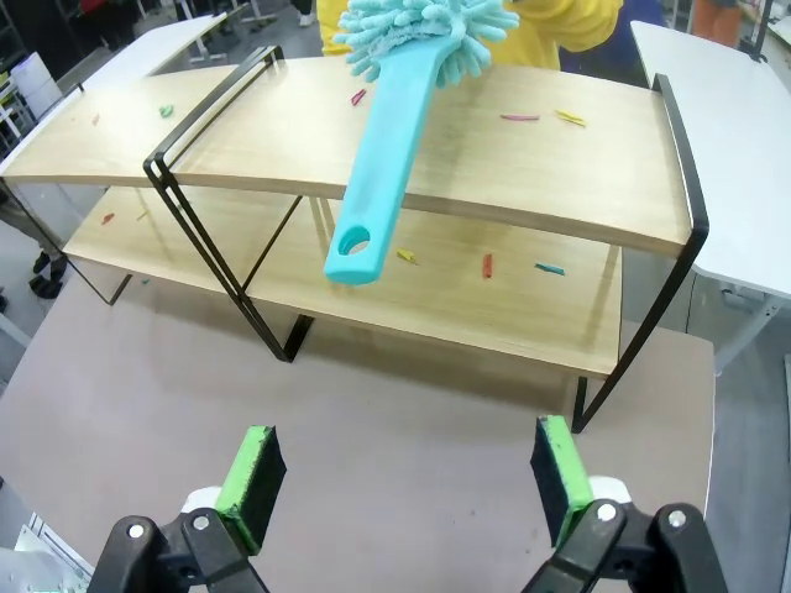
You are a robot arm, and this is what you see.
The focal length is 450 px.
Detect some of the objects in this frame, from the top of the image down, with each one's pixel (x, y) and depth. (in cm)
1. white table: [736, 113]; 83.7 cm
2. wooden shelf: [562, 153]; 28.4 cm
3. wooden shelf: [130, 229]; 58.9 cm
4. wooden shelf: [551, 299]; 42.7 cm
5. white table: [407, 461]; 51.8 cm

